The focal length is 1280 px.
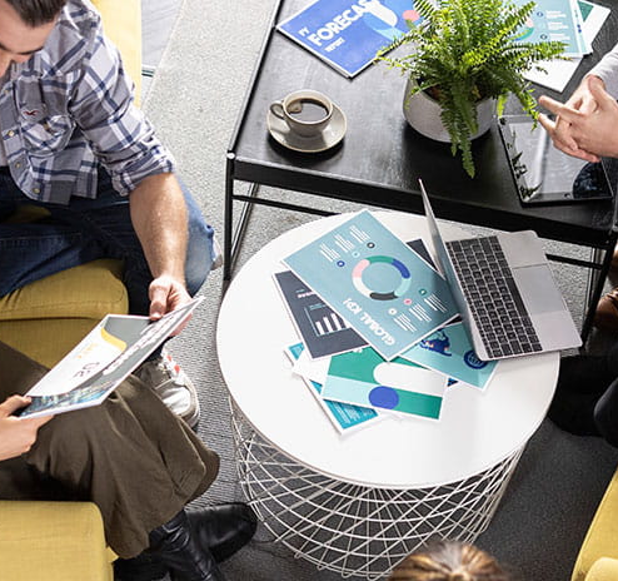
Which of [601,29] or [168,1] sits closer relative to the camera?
[601,29]

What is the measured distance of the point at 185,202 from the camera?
2.63 metres

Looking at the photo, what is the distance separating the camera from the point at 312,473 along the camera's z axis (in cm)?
281

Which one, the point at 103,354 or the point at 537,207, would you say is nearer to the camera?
the point at 103,354

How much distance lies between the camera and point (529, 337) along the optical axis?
2459 millimetres

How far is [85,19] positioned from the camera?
8.09ft

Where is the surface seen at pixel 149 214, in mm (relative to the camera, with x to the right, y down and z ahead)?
(-317, -148, 2562)

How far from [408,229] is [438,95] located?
0.29 meters

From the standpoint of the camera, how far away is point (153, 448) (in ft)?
7.41

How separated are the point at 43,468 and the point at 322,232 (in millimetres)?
812

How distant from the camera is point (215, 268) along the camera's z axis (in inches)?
125

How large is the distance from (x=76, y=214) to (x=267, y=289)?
17.2 inches

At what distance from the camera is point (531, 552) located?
269cm

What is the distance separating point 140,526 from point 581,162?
1.26m

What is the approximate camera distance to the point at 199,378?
9.66ft

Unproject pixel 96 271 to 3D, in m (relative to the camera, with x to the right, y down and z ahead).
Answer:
(-0.43, -0.04, 2.63)

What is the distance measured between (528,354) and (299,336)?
1.44 feet

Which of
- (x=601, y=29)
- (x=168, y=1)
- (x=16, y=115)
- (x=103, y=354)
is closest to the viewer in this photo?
(x=103, y=354)

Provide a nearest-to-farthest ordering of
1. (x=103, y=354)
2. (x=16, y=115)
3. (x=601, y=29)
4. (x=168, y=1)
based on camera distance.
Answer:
(x=103, y=354) < (x=16, y=115) < (x=601, y=29) < (x=168, y=1)

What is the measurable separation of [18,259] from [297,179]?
613mm

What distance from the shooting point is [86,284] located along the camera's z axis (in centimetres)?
259

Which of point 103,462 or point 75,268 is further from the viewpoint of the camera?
point 75,268

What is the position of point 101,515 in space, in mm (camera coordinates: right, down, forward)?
(-359, 388, 2186)
